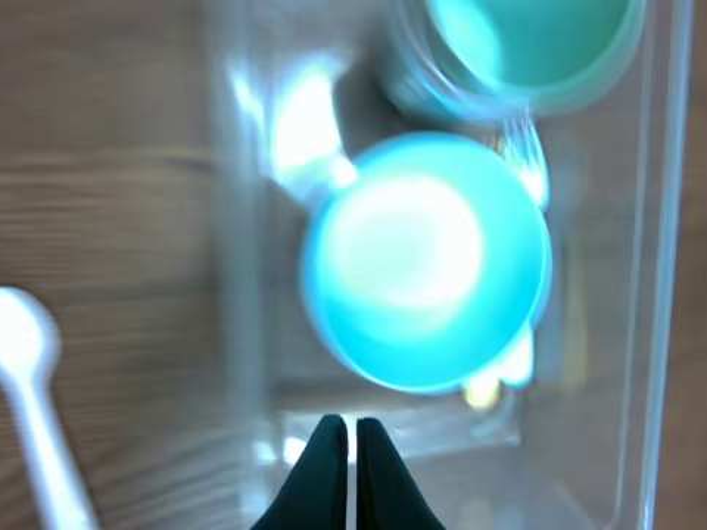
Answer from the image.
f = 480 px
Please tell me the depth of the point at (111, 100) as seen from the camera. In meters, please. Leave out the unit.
0.251
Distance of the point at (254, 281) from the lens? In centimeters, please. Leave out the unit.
27.6
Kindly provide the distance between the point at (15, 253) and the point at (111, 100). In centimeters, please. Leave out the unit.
9.6
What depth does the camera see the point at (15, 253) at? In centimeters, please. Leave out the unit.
25.3
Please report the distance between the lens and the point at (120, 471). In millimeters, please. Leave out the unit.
277
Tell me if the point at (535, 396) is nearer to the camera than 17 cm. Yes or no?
No
